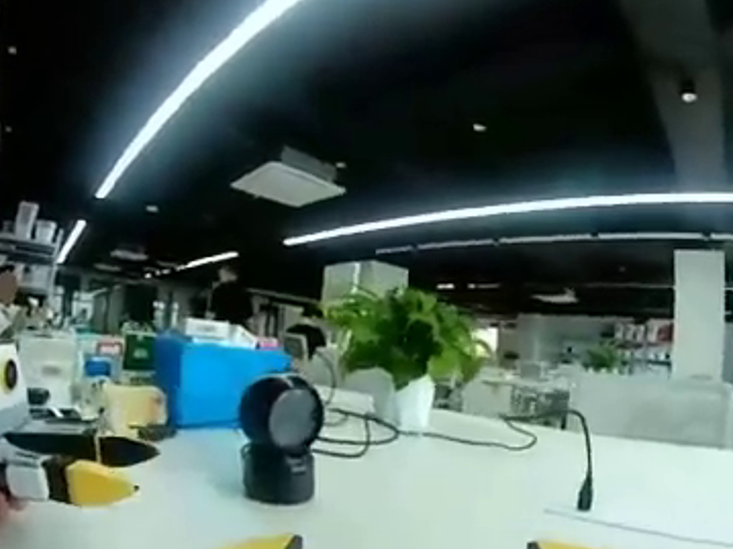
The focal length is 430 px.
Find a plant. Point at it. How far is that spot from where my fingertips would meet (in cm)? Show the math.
Where the fingertips would meet: at (469, 513), depth ≈ 12.8 cm
Plant: at (411, 333), depth ≈ 89.5 cm
Ahead = object depth - fingertip depth = 89.5 - 12.8 = 76.7 cm
Right of the fingertips ≈ -5.6 cm
Down from the fingertips ≈ -6.3 cm
Straight-line distance = √(ahead² + right² + down²) = √(76.7² + (-5.6)² + (-6.3)²) = 77.2 cm
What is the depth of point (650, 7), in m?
1.57
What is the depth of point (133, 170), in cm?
370.5
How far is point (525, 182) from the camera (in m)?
3.85
